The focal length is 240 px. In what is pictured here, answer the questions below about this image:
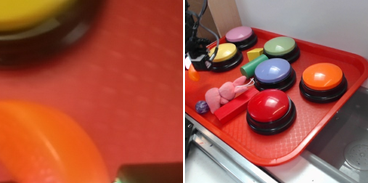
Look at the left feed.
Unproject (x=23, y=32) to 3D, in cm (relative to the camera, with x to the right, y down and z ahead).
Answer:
(-2.4, -2.1, 8.5)

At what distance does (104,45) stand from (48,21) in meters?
0.033

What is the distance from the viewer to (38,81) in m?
0.104

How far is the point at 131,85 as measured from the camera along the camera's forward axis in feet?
0.364

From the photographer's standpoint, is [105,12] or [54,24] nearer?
[54,24]

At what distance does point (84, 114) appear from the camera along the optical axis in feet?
0.347

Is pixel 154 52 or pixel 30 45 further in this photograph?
pixel 154 52

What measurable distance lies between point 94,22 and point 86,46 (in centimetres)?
1.1

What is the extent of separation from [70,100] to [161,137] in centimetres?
4.5

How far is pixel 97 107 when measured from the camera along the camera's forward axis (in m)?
0.107

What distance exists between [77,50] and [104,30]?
1.6 cm

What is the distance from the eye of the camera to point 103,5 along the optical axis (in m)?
0.112

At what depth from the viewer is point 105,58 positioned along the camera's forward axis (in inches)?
4.33

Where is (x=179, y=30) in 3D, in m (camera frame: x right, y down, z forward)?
(0.041, -0.029, 0.117)

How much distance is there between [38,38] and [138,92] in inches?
1.99

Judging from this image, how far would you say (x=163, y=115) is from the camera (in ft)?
0.367

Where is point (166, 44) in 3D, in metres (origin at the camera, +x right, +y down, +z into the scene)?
(0.035, -0.022, 0.116)

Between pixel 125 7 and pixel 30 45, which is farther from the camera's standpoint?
pixel 125 7

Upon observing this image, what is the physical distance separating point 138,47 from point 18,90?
58 millimetres

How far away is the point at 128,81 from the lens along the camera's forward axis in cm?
11.1

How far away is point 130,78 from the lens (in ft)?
0.364
